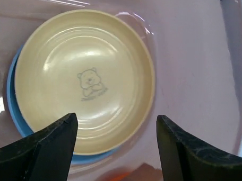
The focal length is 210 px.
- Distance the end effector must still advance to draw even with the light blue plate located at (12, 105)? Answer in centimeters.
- 6.5 cm
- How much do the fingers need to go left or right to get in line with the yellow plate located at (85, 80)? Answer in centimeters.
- 5.1 cm left
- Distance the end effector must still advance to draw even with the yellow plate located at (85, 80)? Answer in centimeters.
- 13.0 cm
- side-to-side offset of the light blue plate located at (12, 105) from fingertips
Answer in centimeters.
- 12.8 cm left
